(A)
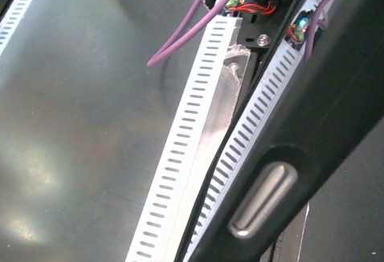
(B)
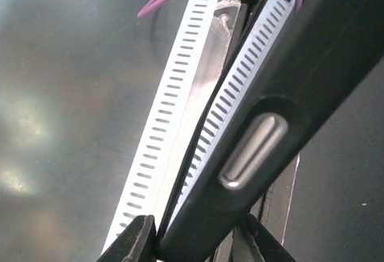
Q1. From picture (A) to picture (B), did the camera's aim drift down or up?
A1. down

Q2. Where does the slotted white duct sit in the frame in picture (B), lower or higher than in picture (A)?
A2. higher

